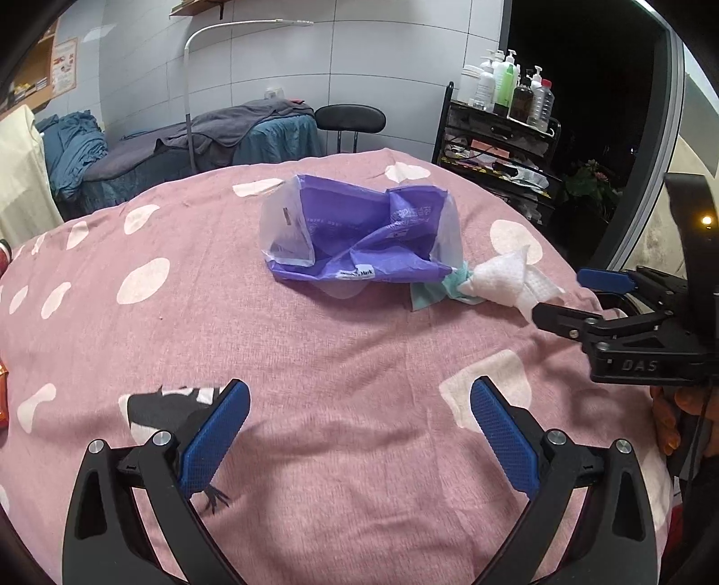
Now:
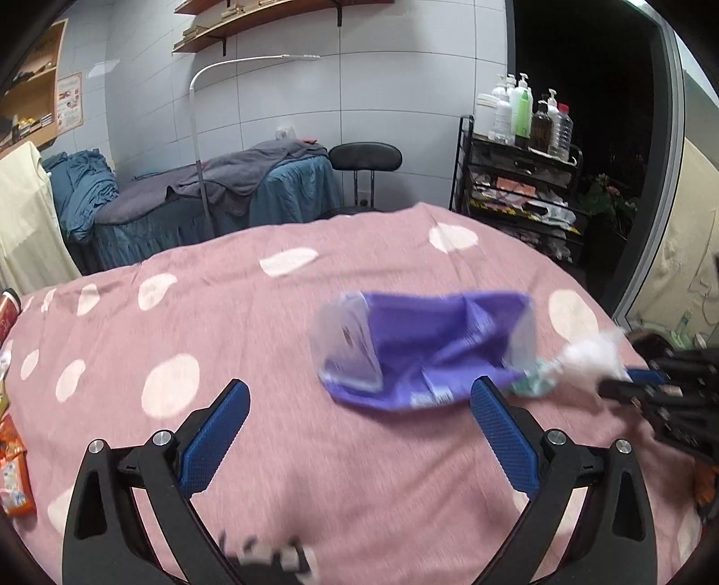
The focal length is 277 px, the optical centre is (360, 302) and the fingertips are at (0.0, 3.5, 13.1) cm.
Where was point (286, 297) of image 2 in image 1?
[250, 209]
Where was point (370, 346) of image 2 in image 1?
[303, 222]
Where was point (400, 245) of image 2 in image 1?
[357, 175]
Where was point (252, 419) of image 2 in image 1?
[204, 294]
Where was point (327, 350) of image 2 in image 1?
[273, 235]
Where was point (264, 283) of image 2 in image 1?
[233, 201]
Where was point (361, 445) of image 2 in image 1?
[292, 313]
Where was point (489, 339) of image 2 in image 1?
[414, 231]
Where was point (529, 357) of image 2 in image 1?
[454, 254]
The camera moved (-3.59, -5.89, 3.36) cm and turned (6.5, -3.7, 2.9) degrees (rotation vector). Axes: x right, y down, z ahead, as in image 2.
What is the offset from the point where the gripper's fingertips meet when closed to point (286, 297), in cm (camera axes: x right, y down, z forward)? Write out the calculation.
In image 1: (250, 209)
Lens distortion: too large to triangulate
Depth by eye: about 26.2 cm
Right of the camera: about -7.2 cm
Down from the camera: about -0.5 cm
Offset = (right, down, depth) - fingertips = (-7.2, -0.5, 26.2) - (0.0, 3.5, 13.1) = (-7.2, -4.0, 13.1) cm
Between the fingers? no
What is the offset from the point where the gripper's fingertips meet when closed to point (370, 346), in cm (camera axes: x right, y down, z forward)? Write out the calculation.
In image 1: (303, 222)
Lens distortion: small
Without the rotation = (303, 222) rotated by (-6.5, 3.7, -2.9) degrees = (320, 258)
Disparity in y = 258 - 346 = -88 px
Pixels from centre = 258 - 302 = -44 px
Depth = (focal length * move down - pixels from centre * move ahead) / disparity = (277 * (-5.89) - (-44) * 3.36) / (-88) = (-1631.53 - (-147.84)) / (-88) = -1483.69 / (-88) = 16.9 cm
Right of the camera = (x - centre x) * depth / focal length = (370 - 360) * 16.9 / 277 = 0.6 cm
Down from the camera = (y - centre y) * depth / focal length = (346 - 302) * 16.9 / 277 = 2.7 cm
Offset = (right, down, depth) - fingertips = (0.6, 2.7, 16.9) - (0.0, 3.5, 13.1) = (0.6, -0.8, 3.8) cm
Between the fingers? no
